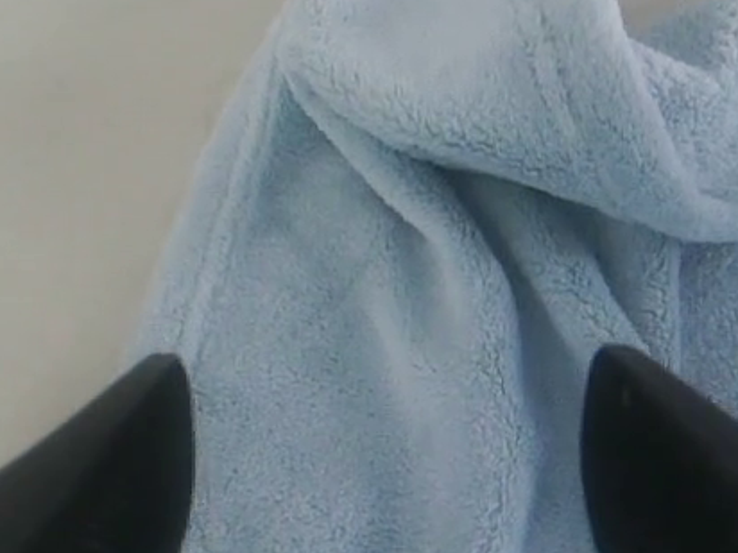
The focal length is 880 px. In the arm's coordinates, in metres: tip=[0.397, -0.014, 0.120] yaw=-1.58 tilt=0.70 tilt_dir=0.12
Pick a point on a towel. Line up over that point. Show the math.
Towel: at (468, 183)
Spot straight below the gripper: (443, 493)
Offset right in the picture ≈ 0.009 m
Offset up in the picture ≈ 0.092 m
Picture right, in the arm's axes = (cos(yaw), sin(yaw)) = (cos(-1.58), sin(-1.58)) = (-0.009, -1.000)
Picture up, in the arm's axes = (-sin(yaw), cos(yaw)) = (1.000, -0.009)
Move = offset right × picture right + offset up × picture up = 0.009 × (-0.009, -1.000) + 0.092 × (1.000, -0.009) = (0.092, -0.010) m
Target = tip + move = (0.397, -0.014) + (0.092, -0.010) = (0.489, -0.024) m
Length of the move = √(0.092² + (-0.010)²) = 0.093 m
Already lined up (within 0.02 m)? 0.093 ≥ 0.02, so no
